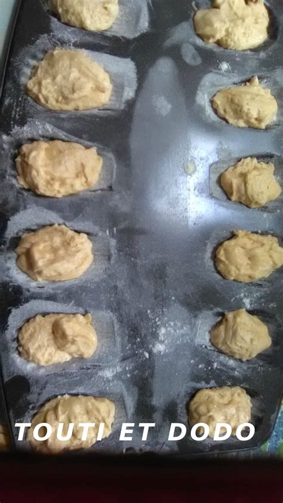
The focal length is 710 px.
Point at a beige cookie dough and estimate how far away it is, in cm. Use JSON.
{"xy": [75, 416], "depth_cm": 37.9}
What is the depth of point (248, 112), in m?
0.40
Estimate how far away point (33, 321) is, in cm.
37.7
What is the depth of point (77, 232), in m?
0.38
